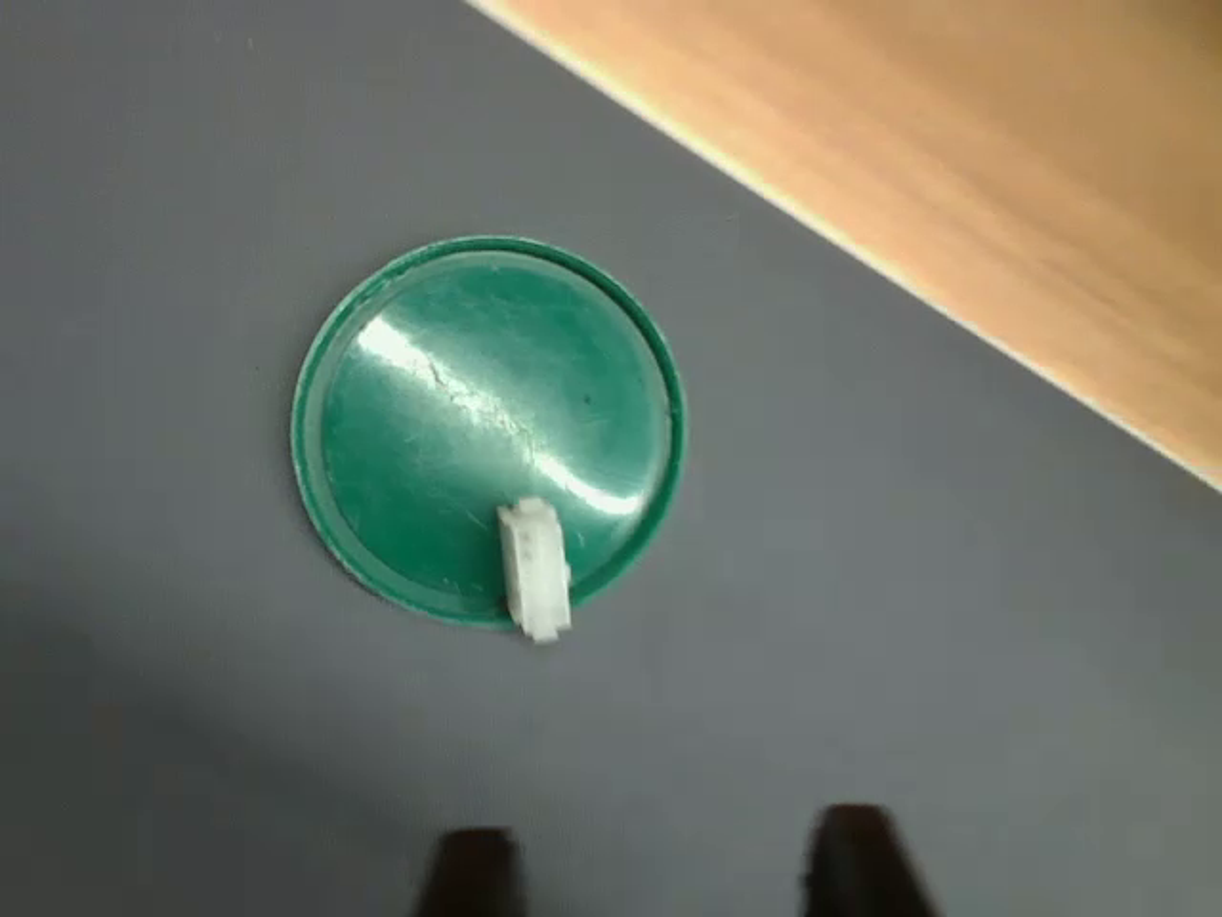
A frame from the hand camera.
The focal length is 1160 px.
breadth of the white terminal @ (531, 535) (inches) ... 0.5
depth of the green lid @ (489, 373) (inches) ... 10.4
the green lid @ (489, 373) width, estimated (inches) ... 3.5
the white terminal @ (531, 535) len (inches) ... 1.3
